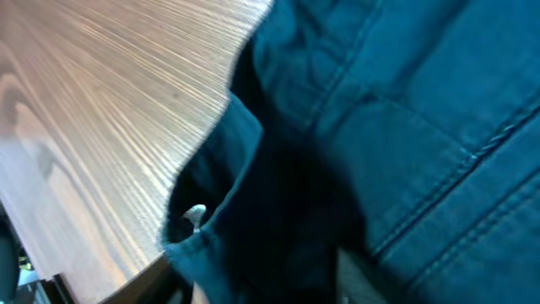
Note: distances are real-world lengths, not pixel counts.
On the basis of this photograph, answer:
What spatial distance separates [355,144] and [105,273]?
0.262 m

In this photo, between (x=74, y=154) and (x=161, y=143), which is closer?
(x=161, y=143)

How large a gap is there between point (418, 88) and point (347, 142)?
0.101ft

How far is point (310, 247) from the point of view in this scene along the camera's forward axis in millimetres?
110

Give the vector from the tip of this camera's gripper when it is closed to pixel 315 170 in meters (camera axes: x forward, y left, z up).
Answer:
(0.020, -0.020, 0.027)

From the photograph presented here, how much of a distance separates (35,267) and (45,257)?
0.042 m

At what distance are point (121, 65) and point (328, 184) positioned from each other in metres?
0.191

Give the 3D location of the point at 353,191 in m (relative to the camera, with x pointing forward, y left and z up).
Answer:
(0.107, -0.034, -0.016)

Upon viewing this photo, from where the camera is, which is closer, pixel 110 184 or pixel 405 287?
pixel 405 287

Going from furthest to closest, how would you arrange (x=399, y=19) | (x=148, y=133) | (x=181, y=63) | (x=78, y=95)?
(x=78, y=95) → (x=148, y=133) → (x=181, y=63) → (x=399, y=19)

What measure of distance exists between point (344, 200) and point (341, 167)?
0.043 feet

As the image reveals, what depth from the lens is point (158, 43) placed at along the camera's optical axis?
0.188 metres

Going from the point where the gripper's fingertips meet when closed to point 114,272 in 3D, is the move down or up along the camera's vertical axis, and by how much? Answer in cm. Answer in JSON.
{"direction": "down", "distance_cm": 7.3}

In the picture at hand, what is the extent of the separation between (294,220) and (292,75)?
59 millimetres

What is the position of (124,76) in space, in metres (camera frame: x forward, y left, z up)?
(0.213, 0.112, 0.058)

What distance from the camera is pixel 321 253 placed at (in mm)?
110

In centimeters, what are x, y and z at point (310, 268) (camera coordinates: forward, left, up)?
(11.0, -1.7, -4.7)

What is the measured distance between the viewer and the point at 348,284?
0.075 meters

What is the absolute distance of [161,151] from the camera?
7.61 inches

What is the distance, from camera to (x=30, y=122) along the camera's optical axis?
33.3 centimetres

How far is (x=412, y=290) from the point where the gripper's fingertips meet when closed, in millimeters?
57

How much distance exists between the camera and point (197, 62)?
0.168m

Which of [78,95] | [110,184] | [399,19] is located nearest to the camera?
[399,19]

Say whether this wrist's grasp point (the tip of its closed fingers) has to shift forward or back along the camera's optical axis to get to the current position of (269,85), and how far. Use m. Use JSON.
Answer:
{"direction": "forward", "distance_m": 0.022}

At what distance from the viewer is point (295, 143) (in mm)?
117

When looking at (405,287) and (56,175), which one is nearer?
(405,287)

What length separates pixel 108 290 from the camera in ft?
0.824
